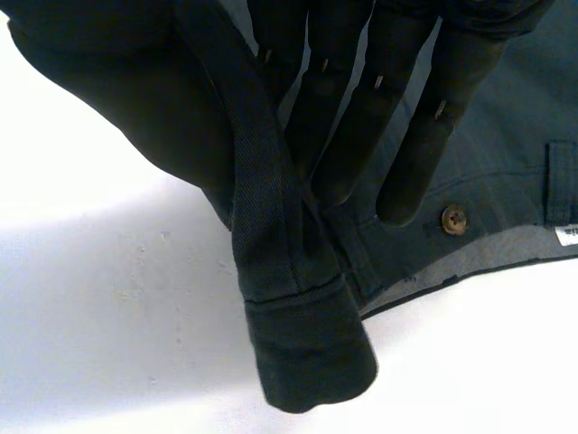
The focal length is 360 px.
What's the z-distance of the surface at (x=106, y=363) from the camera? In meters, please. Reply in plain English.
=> It's about 0.251 m away.
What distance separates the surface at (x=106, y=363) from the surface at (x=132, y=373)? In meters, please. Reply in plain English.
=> Approximately 0.020 m.
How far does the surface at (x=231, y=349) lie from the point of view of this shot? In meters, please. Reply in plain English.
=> Somewhere near 0.258 m.
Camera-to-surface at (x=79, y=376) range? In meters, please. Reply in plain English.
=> Around 0.249 m.
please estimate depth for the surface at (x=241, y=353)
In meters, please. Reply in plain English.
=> That's 0.258 m.
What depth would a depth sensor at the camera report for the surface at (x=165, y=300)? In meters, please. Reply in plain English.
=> I'd estimate 0.259 m.
